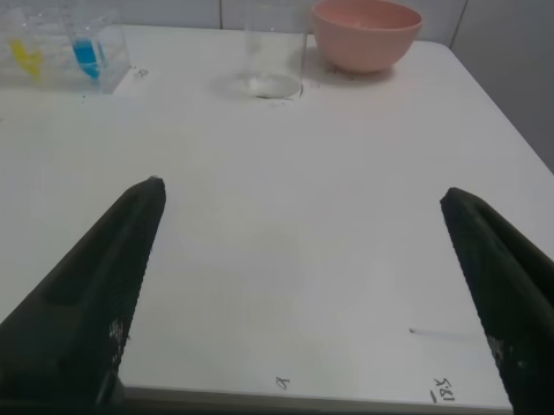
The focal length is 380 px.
the blue tube at <85, 52> camera distance:
430 millimetres
estimated depth of the spot at pixel <200, 98>:
454 millimetres
the spot at pixel <291, 354> camera depth:
222 millimetres
excess range of the spot at pixel <200, 62> relative to the spot at pixel <40, 99>:
99 millimetres
